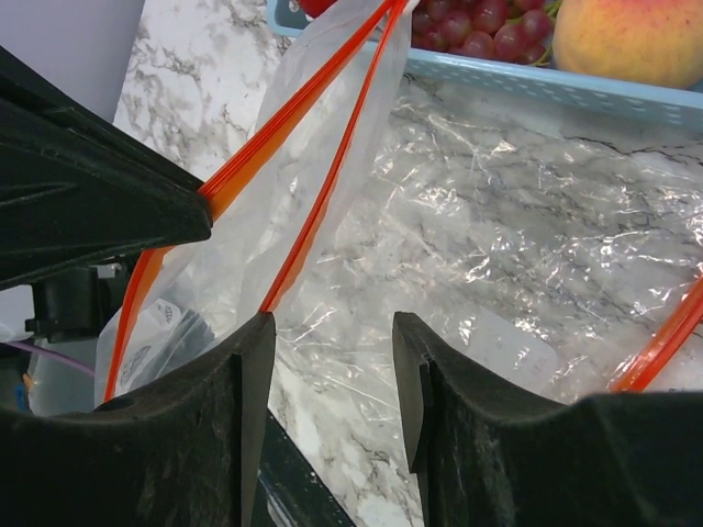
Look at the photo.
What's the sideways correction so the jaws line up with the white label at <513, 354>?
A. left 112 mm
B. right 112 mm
B.
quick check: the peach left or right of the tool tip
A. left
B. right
B.
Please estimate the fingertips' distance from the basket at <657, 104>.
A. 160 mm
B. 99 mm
A.
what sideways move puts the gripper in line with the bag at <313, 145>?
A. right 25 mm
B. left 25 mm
B.
